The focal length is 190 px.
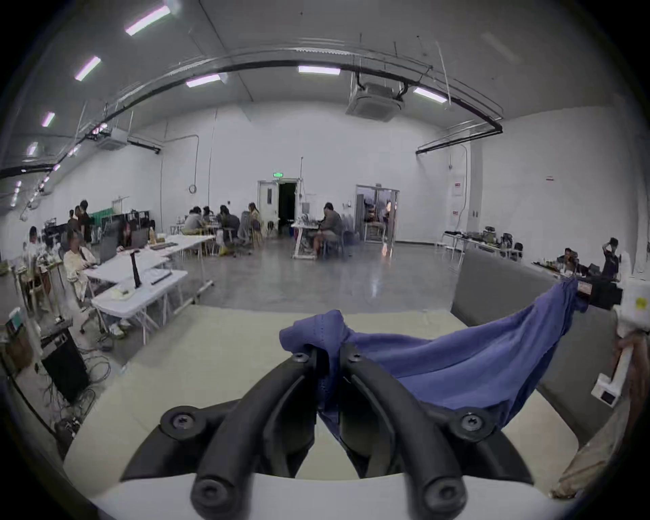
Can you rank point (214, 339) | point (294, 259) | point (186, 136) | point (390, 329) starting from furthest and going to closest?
point (186, 136), point (294, 259), point (390, 329), point (214, 339)

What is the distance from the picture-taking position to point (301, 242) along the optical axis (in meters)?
4.58

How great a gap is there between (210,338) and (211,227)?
12.994 ft

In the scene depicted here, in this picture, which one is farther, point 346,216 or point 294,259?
point 346,216

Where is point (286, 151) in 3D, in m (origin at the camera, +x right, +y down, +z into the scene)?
(-1.355, -3.833, 6.011)

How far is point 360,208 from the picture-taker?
687.9cm

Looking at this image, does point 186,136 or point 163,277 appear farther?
point 186,136

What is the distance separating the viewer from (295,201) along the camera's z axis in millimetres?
6645

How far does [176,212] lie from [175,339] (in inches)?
301.63

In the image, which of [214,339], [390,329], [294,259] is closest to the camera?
[214,339]

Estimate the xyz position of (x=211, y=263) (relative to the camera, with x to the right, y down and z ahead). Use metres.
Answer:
(-2.478, 0.060, 3.717)

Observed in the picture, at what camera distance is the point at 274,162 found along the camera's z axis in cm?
606.9

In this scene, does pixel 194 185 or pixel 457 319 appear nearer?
pixel 457 319

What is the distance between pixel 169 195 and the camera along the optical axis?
228.63 inches

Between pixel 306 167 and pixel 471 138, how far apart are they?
538.7 centimetres

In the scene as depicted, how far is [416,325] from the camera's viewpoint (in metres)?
1.12

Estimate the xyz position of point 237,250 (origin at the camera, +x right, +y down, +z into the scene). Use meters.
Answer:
(-2.151, -0.256, 4.424)

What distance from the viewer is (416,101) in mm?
4717

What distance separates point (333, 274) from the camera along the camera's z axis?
3576 mm

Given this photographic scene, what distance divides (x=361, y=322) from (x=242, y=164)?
6.91 meters

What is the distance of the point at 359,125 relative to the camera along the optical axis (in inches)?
233.60

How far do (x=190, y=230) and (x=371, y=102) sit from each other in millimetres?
4684

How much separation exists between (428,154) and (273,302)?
7999 mm
